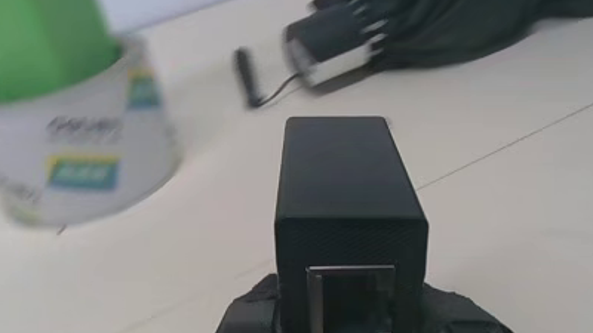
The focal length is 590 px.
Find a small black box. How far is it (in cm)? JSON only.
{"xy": [350, 228], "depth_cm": 7.3}
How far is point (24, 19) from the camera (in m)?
0.248
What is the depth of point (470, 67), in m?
0.329
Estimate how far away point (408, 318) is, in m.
0.077
